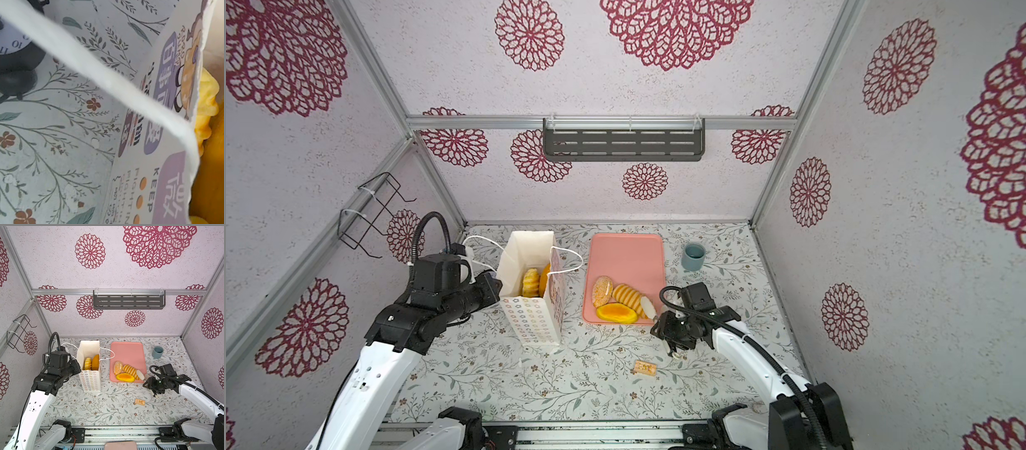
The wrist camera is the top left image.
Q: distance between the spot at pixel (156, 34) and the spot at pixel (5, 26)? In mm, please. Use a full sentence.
A straight line from the spot at pixel (156, 34) to the spot at pixel (5, 26) would be 171mm long.
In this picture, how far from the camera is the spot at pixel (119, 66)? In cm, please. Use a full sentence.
Measured from the camera, the spot at pixel (119, 66) is 39.8cm away.
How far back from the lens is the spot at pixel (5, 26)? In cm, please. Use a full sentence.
The distance from the camera to the spot at pixel (5, 26) is 35.8cm.
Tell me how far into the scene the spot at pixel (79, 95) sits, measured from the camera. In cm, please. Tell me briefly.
The spot at pixel (79, 95) is at a depth of 38.0cm.
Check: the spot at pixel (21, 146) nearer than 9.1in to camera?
no
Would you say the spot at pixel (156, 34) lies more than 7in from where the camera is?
yes
